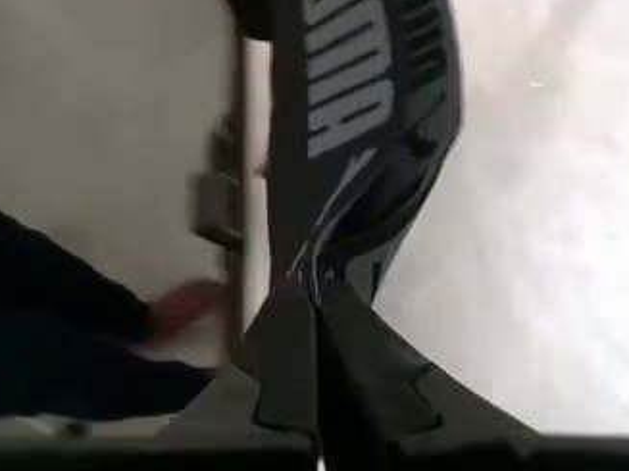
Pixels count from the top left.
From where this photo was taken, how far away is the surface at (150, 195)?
It's roughly 63 inches from the lens.
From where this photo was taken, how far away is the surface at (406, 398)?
It's roughly 3 inches from the lens.
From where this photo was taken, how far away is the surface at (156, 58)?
It's roughly 68 inches from the lens.
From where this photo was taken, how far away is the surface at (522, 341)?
It's roughly 16 inches from the lens.
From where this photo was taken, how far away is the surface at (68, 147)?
It's roughly 68 inches from the lens.
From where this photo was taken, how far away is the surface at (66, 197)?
It's roughly 67 inches from the lens.
